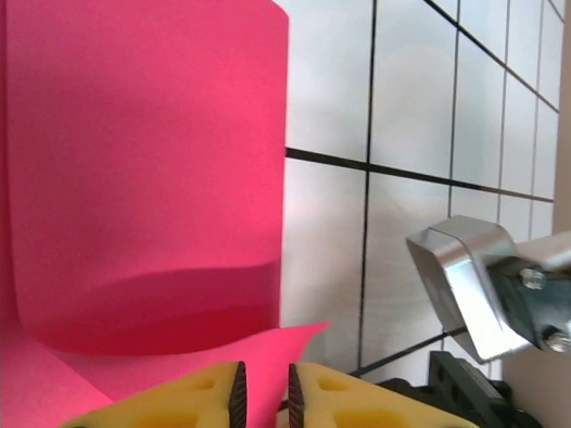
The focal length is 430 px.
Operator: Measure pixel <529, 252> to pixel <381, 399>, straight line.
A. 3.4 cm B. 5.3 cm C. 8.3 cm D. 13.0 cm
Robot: C
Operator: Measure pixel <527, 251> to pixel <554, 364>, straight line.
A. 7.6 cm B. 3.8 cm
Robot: B
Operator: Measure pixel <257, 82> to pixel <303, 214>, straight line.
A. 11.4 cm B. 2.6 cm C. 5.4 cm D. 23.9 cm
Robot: C
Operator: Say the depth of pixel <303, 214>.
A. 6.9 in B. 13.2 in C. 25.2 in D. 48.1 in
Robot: A
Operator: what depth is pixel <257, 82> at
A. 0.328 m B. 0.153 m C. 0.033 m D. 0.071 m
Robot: B
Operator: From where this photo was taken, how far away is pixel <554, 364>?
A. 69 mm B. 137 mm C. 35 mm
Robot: B
